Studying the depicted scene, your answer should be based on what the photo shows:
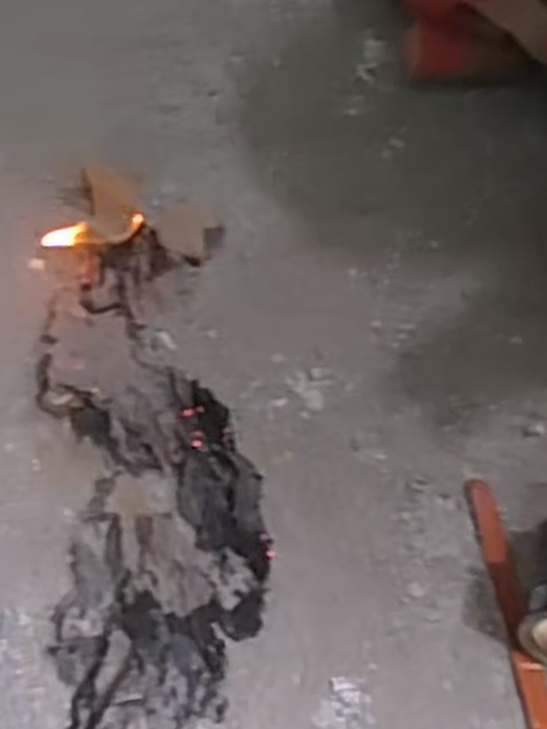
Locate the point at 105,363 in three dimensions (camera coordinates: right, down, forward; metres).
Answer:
(-0.088, -0.001, 0.518)

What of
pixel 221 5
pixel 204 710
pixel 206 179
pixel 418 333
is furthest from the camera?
pixel 221 5

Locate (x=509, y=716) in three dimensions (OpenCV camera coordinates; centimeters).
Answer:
(10.3, 15.4, 44.3)

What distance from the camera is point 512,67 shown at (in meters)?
0.651

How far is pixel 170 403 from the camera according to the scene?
0.506 m

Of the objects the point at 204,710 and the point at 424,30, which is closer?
the point at 204,710

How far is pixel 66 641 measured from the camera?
17.21 inches

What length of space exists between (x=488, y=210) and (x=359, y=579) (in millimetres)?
252

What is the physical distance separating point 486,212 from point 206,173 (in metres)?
0.170

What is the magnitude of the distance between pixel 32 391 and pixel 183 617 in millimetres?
147

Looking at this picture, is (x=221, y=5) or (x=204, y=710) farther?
(x=221, y=5)

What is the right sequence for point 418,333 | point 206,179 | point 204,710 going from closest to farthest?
point 204,710 → point 418,333 → point 206,179

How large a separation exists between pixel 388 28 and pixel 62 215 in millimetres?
274

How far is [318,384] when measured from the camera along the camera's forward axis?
0.536 meters

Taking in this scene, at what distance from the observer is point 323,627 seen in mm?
457

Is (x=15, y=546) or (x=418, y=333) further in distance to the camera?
(x=418, y=333)

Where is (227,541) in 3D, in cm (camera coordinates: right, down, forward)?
(-2.2, 8.4, 47.4)

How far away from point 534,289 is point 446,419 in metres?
0.102

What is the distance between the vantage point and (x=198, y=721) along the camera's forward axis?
429 mm

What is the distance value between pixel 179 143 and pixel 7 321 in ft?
0.551

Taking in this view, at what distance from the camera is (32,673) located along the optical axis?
1.423 ft

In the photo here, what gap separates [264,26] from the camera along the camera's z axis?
2.282 feet

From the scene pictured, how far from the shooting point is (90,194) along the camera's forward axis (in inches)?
22.93
